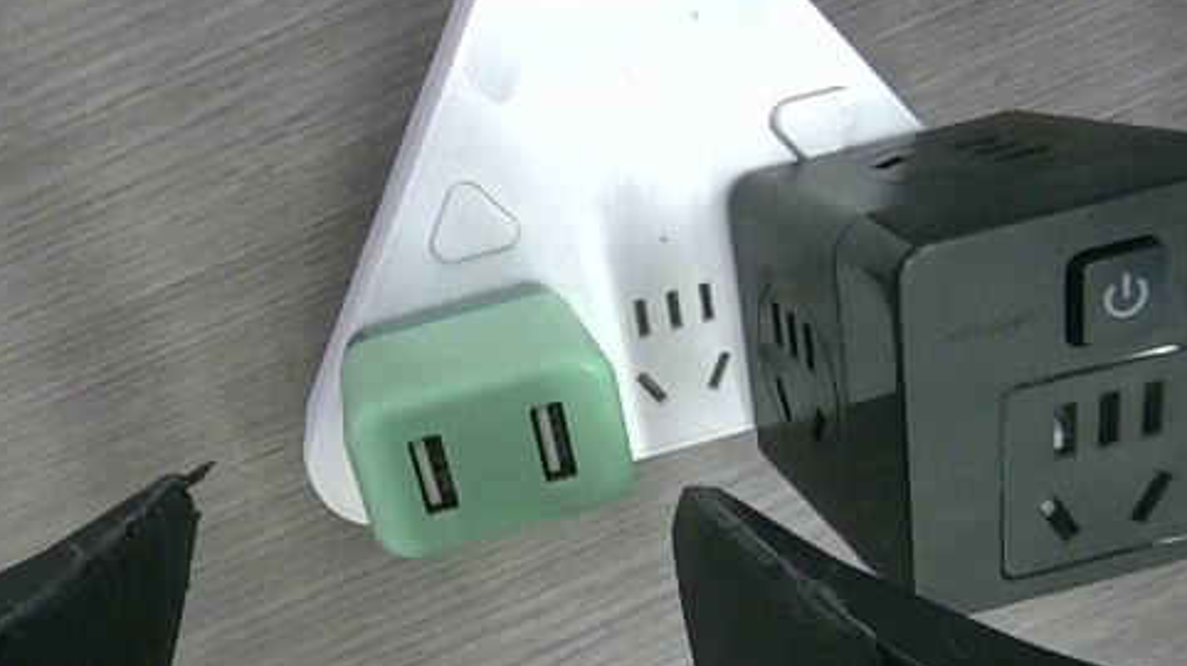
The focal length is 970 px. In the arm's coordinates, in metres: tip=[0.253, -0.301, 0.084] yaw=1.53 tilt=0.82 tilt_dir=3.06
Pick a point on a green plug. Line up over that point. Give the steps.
Green plug: at (487, 425)
Going straight down, the gripper lands at: (441, 506)
Gap right in the picture ≈ 0.006 m
Gap up in the picture ≈ 0.013 m
Picture right, in the arm's axes = (cos(yaw), sin(yaw)) = (cos(1.53), sin(1.53)) = (0.041, 0.999)
Picture up, in the arm's axes = (-sin(yaw), cos(yaw)) = (-0.999, 0.041)
Move = gap right · picture right + gap up · picture up = 0.006 · (0.041, 0.999) + 0.013 · (-0.999, 0.041) = (-0.013, 0.007) m
Goal = tip + move = (0.253, -0.301) + (-0.013, 0.007) = (0.240, -0.294) m
Distance to move = √((-0.013)² + 0.007²) = 0.015 m
Lined up to begin with (within 0.02 m)? 0.015 < 0.02, so yes
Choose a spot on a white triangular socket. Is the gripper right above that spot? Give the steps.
White triangular socket: at (628, 62)
Going straight down, the gripper lands at: (441, 506)
Gap right in the picture ≈ 0.033 m
Gap up in the picture ≈ 0.072 m
Picture right, in the arm's axes = (cos(yaw), sin(yaw)) = (cos(1.53), sin(1.53)) = (0.041, 0.999)
Picture up, in the arm's axes = (-sin(yaw), cos(yaw)) = (-0.999, 0.041)
Move = gap right · picture right + gap up · picture up = 0.033 · (0.041, 0.999) + 0.072 · (-0.999, 0.041) = (-0.071, 0.036) m
Goal = tip + move = (0.253, -0.301) + (-0.071, 0.036) = (0.182, -0.265) m
Distance to move = √((-0.071)² + 0.036²) = 0.080 m
Lined up (within 0.02 m)? 0.080 ≥ 0.02, so no
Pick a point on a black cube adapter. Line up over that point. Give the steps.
Black cube adapter: at (995, 307)
Going straight down, the gripper lands at: (441, 506)
Gap right in the picture ≈ 0.071 m
Gap up in the picture ≈ 0.030 m
Picture right, in the arm's axes = (cos(yaw), sin(yaw)) = (cos(1.53), sin(1.53)) = (0.041, 0.999)
Picture up, in the arm's axes = (-sin(yaw), cos(yaw)) = (-0.999, 0.041)
Move = gap right · picture right + gap up · picture up = 0.071 · (0.041, 0.999) + 0.030 · (-0.999, 0.041) = (-0.027, 0.072) m
Goal = tip + move = (0.253, -0.301) + (-0.027, 0.072) = (0.226, -0.229) m
Distance to move = √((-0.027)² + 0.072²) = 0.077 m
Lined up to begin with (within 0.02 m)? 0.077 ≥ 0.02, so no
